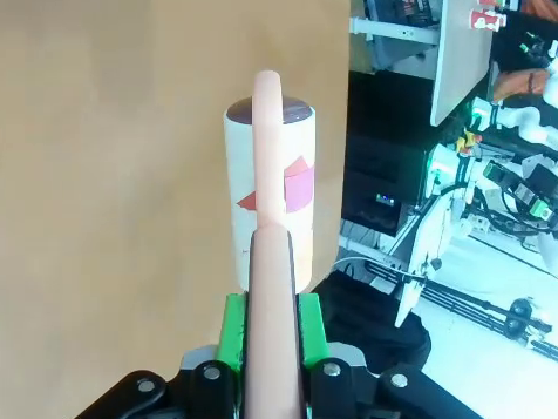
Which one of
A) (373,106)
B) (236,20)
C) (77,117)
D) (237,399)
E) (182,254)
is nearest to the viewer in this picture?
(237,399)

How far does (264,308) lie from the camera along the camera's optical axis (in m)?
0.133

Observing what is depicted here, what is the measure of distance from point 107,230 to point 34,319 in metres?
0.096

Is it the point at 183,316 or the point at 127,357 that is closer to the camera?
the point at 127,357

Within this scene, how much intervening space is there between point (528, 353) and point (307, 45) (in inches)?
139.75

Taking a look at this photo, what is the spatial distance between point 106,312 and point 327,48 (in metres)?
0.418

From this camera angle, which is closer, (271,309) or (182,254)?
(271,309)

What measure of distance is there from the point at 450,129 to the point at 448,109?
0.779 ft

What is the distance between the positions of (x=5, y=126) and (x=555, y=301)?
4321 millimetres

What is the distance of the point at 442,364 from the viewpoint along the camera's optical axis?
3.047 m

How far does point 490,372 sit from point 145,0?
3513 mm

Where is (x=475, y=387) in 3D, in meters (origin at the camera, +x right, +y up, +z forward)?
(1.518, -1.369, 2.836)

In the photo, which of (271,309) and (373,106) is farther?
(373,106)

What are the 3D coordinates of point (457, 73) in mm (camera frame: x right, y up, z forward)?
(690, 520, 1481)

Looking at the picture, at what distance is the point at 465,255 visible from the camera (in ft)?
13.084

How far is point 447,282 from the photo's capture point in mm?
3700

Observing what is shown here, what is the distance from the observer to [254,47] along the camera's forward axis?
0.414 m

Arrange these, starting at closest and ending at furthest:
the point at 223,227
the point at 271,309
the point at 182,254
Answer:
the point at 271,309, the point at 182,254, the point at 223,227

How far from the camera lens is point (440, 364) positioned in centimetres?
304.7

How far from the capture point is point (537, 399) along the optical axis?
2643 mm

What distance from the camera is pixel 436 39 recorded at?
129.3 cm

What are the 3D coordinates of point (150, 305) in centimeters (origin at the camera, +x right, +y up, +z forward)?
(-12.6, -9.5, 39.8)

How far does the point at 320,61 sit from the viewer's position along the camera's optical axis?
0.527 m
